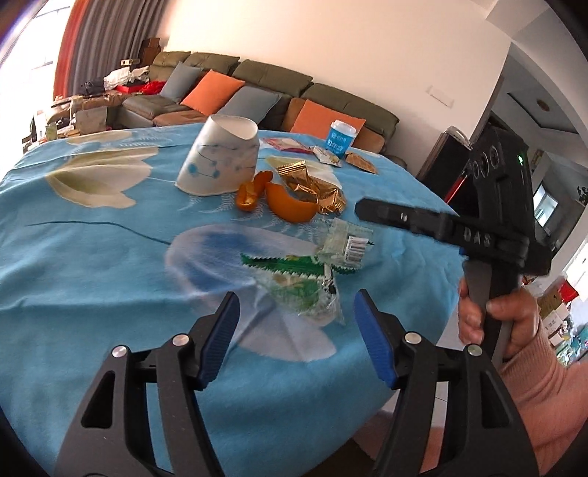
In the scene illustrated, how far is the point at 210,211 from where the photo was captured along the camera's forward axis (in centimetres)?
18.3

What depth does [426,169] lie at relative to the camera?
1557mm

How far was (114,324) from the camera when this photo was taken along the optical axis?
0.08 metres

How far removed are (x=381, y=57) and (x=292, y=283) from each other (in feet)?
7.07

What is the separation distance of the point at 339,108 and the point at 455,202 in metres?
1.32

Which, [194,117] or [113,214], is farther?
[194,117]

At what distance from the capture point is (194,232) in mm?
160

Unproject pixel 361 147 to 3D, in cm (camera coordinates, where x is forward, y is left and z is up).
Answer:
(152.9, -46.9, 65.2)

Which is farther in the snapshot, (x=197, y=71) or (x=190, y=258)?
(x=197, y=71)

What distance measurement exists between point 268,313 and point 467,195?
2.20m

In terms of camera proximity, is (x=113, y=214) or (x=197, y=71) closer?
(x=113, y=214)

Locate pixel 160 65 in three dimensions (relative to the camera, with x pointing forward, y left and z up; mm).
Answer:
(1859, 1748, 2194)

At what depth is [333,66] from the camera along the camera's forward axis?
1568 millimetres

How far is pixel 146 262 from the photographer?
0.403 ft

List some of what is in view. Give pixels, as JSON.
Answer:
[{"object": "green wrapper", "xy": [309, 272]}]

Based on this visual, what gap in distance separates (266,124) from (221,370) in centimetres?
179.5

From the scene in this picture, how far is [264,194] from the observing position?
0.745 ft

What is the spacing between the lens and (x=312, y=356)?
0.12m
